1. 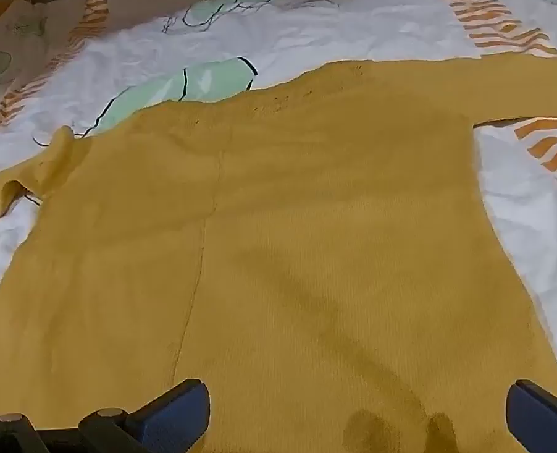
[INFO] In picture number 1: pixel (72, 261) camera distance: 0.313 m
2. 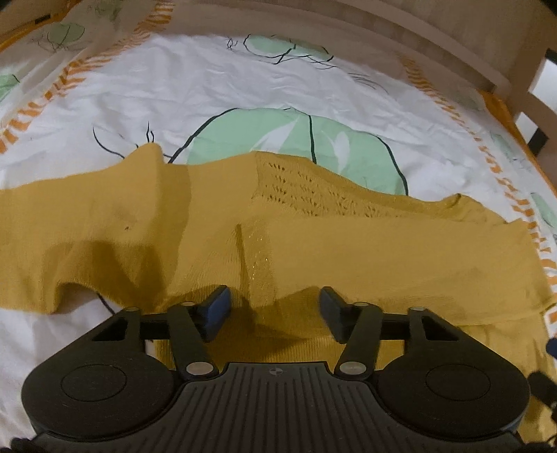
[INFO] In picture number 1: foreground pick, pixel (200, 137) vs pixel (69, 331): Pixel (69, 331)
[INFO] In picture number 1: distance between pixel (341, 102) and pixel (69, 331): 0.278 m
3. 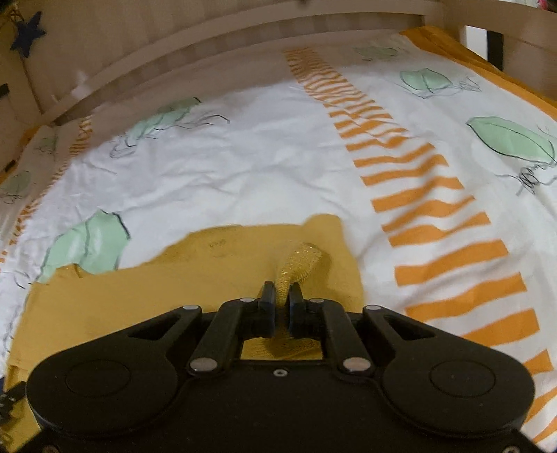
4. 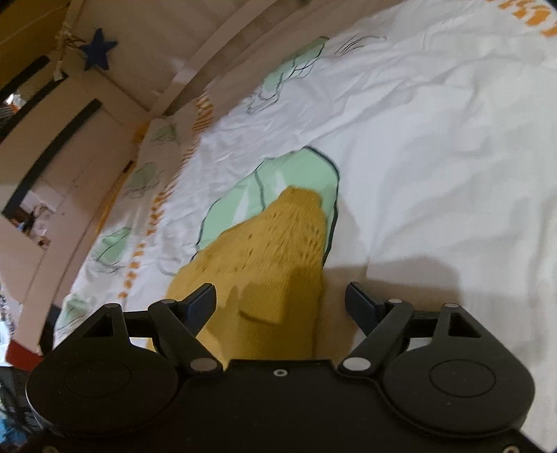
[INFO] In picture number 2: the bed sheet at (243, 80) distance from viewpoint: 0.323 m
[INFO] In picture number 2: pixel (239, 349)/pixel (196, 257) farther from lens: Pixel (196, 257)
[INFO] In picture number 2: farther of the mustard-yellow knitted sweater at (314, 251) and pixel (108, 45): Pixel (108, 45)
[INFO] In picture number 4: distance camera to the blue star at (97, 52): 0.748 m
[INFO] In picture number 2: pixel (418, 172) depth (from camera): 0.244 m
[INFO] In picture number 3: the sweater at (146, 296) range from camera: 0.179 m
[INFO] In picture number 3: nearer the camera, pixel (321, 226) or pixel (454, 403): Pixel (454, 403)
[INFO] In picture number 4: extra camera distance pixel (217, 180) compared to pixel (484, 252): 0.300 m
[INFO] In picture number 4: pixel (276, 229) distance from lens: 0.162 m
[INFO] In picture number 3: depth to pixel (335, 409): 0.042 m
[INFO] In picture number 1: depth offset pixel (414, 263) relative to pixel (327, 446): 0.063 m
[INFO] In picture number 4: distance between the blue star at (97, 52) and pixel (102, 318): 1.333 m
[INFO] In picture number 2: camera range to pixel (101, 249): 0.116 m
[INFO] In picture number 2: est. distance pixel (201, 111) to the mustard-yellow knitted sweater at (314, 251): 0.195 m
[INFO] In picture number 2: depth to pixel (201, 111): 0.246 m
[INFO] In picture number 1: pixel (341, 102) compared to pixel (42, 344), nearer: Pixel (42, 344)
